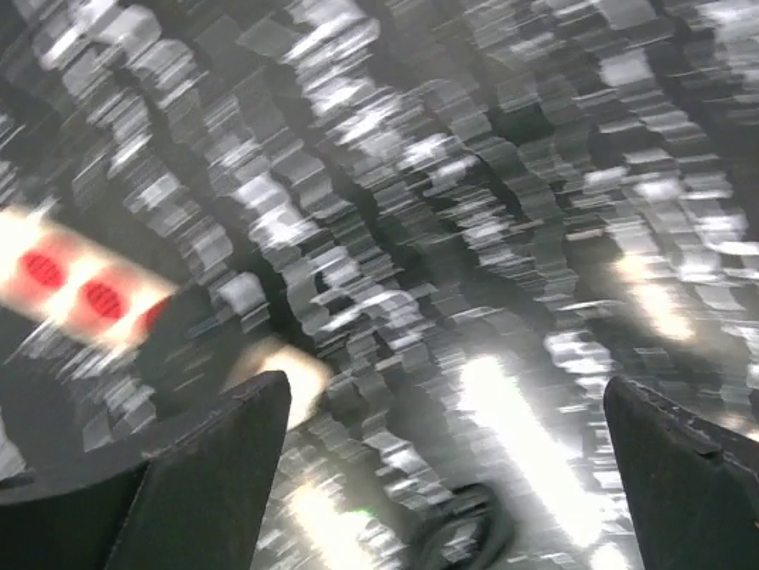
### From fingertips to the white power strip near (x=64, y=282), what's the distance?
34.8 centimetres

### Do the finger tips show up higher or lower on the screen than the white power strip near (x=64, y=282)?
lower

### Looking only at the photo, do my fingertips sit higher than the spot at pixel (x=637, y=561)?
yes

